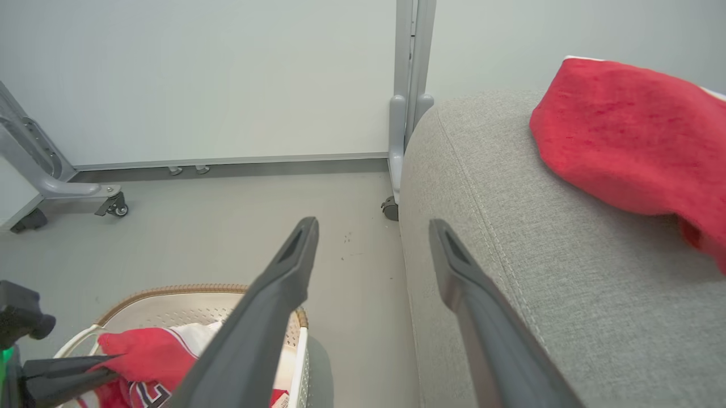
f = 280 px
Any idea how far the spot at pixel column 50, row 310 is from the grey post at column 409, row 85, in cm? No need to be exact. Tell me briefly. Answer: Just about 92 cm.
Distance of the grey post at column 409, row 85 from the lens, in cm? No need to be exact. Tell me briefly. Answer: Somewhere near 66 cm.
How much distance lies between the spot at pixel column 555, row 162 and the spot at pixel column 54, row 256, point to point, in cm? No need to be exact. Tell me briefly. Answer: Roughly 102 cm in a straight line.
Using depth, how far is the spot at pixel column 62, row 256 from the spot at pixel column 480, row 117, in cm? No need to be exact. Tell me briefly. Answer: Somewhere around 96 cm.
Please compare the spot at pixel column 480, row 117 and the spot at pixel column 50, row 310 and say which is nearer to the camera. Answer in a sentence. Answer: The spot at pixel column 480, row 117 is nearer.
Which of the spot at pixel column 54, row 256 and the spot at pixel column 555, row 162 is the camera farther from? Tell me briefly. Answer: the spot at pixel column 54, row 256
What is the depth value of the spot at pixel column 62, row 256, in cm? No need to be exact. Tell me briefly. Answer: 65 cm or so.
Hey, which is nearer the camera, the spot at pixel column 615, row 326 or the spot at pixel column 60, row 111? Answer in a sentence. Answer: The spot at pixel column 615, row 326 is in front.
